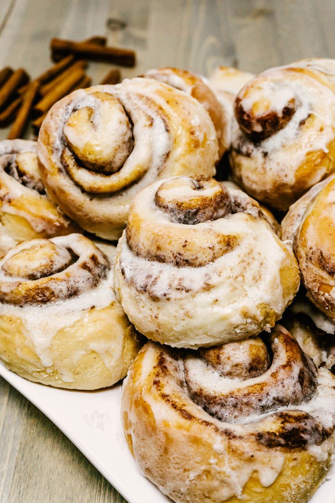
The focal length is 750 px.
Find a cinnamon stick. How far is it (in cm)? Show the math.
Position in the image: (94, 51)
Endpoints: (50, 43), (135, 59)
Apparent size = sqrt((135 - 50)**2 + (59 - 43)**2) = 86 px
Real size ~ 7.6 cm
Distance from the camera = focal length * real size / apparent size = 750 * 7.6 / 86 = 66.3 cm
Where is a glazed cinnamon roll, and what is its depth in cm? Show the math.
Position in the image: (201, 265)
Endpoints: (126, 230), (287, 304)
Apparent size = sqrt((287 - 126)**2 + (304 - 230)**2) = 177 px
Real size ~ 8.2 cm
Distance from the camera = focal length * real size / apparent size = 750 * 8.2 / 177 = 34.7 cm
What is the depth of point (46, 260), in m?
0.38
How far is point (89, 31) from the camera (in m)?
0.71
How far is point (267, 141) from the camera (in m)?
0.41
